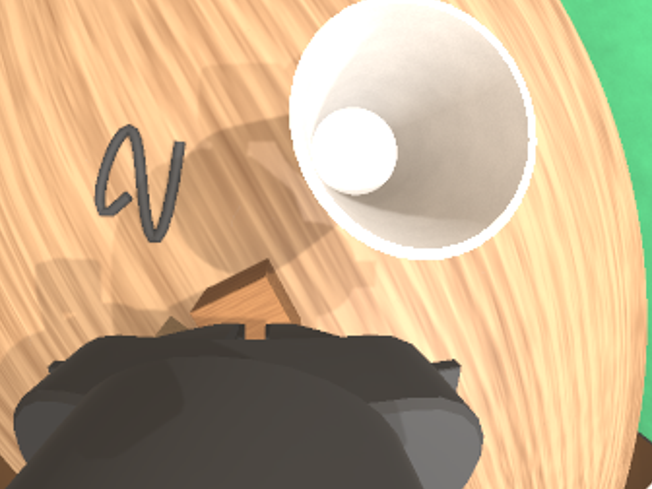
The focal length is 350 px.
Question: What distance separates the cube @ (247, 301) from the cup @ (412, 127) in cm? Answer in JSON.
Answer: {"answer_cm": 11.2}

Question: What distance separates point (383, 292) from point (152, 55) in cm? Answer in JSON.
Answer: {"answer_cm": 19.0}

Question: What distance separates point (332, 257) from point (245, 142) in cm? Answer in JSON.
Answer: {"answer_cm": 7.8}

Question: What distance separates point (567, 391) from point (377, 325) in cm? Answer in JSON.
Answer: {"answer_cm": 20.8}

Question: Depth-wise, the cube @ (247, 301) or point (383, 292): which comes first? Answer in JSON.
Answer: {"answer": "cube @ (247, 301)"}

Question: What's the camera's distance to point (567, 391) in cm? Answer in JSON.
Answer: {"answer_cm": 24.4}

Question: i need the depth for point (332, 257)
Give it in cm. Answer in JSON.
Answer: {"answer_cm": 19.2}

